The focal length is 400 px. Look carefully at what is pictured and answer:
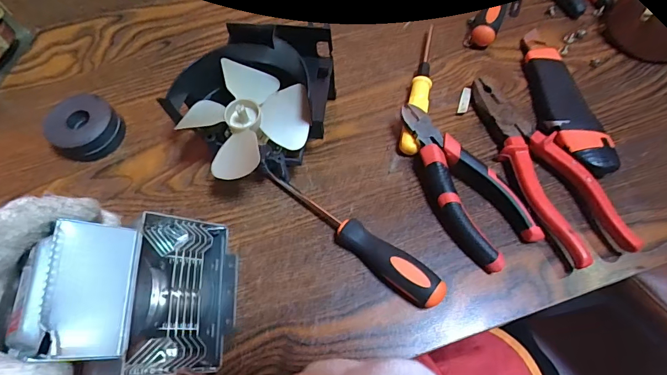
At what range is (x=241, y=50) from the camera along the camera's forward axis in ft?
1.087

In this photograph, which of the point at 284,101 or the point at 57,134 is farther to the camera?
the point at 57,134

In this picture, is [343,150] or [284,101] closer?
[284,101]

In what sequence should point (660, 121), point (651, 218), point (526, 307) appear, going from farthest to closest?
point (660, 121), point (651, 218), point (526, 307)

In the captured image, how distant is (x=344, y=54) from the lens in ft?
1.403

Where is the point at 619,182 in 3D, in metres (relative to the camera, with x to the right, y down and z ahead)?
(0.253, -0.005, 0.354)

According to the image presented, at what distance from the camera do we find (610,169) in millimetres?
349

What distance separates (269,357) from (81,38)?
404 millimetres

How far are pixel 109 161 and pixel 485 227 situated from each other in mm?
352

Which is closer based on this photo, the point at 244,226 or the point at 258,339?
the point at 258,339

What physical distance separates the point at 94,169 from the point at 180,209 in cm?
9.9

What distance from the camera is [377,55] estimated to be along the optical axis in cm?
42.9

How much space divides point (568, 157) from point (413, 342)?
20.3 cm

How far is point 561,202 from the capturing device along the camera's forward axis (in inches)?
13.72

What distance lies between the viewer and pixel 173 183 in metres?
0.371

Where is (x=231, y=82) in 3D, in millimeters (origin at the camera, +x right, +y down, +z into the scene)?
(-97, -100, 382)

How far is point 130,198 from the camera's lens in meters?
0.367

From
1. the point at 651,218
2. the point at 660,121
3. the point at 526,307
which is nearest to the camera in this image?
the point at 526,307

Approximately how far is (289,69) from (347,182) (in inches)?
4.35

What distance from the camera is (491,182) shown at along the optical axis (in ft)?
1.100

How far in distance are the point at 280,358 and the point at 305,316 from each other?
0.116 feet

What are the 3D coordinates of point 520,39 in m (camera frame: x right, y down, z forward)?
(0.198, -0.156, 0.423)

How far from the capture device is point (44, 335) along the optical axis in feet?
0.640
